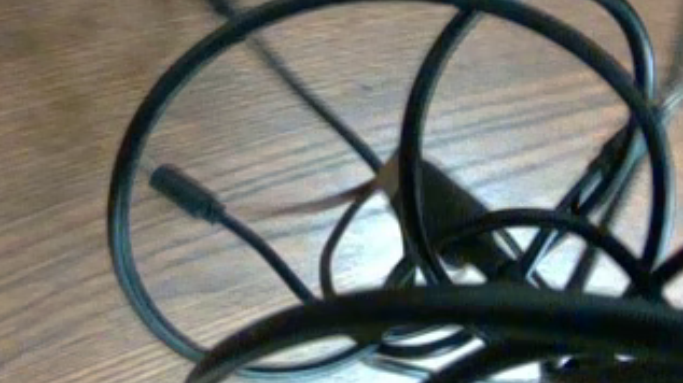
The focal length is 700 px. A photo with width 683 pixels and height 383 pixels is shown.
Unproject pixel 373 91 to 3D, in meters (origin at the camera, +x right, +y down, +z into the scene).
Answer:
(0.011, -0.036, 0.249)

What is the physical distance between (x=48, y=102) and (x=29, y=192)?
0.085 feet

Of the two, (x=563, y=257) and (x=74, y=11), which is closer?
(x=74, y=11)

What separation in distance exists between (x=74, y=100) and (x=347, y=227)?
0.104 m

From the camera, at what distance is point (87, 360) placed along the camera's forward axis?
20.7cm

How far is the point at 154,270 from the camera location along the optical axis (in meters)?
0.214

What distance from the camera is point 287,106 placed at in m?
0.231

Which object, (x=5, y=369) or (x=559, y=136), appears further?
(x=559, y=136)

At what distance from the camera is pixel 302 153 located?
237 mm

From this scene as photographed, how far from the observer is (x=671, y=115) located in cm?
34.6

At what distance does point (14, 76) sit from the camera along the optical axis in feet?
0.607

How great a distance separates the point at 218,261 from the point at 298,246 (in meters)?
0.030

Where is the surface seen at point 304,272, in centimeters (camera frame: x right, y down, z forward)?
(-1.3, 2.8, 24.4)

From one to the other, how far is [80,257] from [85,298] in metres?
0.013

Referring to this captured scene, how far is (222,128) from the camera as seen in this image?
8.68 inches

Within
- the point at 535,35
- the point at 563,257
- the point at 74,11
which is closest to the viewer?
the point at 74,11

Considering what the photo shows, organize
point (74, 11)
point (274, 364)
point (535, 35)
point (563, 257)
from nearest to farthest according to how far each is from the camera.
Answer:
point (74, 11) → point (274, 364) → point (535, 35) → point (563, 257)

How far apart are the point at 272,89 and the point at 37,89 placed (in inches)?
2.87

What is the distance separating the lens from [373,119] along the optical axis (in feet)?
0.824

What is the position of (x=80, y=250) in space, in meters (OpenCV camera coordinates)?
(-0.077, 0.017, 0.202)

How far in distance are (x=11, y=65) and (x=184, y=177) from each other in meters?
0.059

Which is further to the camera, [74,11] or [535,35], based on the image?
[535,35]

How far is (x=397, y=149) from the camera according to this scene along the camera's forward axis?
251 millimetres
